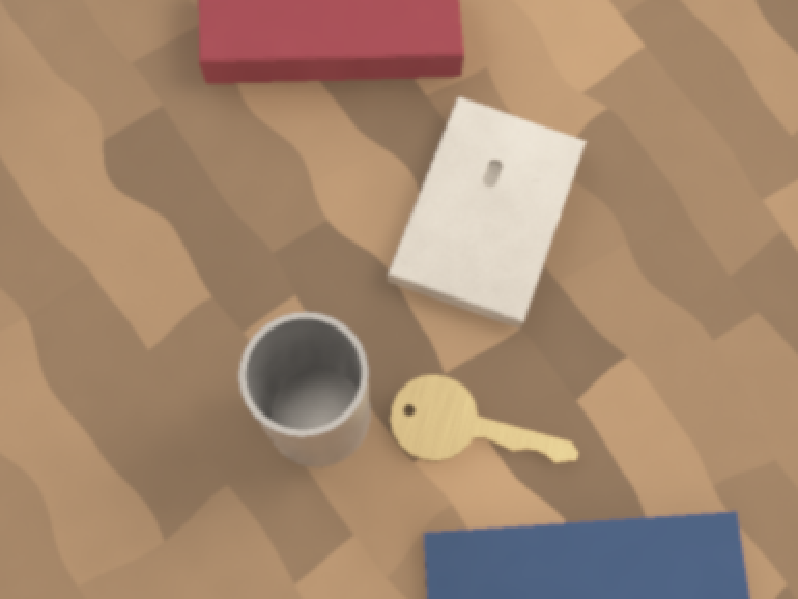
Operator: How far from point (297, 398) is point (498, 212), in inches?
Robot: 3.6 in.
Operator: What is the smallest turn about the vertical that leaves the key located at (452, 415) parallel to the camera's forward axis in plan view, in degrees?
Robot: 86°.
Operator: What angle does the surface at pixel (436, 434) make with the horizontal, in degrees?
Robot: 0°.
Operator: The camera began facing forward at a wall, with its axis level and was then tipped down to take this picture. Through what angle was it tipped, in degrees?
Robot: 72°.
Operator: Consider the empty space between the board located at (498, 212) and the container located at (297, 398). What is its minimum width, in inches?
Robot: 1.3 in.
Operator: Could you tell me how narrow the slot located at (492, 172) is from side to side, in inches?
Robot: 0.2 in.
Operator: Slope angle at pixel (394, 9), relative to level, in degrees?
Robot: 0°.
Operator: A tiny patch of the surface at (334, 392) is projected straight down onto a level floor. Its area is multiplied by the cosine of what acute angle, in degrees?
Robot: 0°.
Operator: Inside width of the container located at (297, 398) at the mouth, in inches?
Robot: 1.2 in.
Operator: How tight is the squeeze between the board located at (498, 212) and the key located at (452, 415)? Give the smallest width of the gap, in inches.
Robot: 1.0 in.
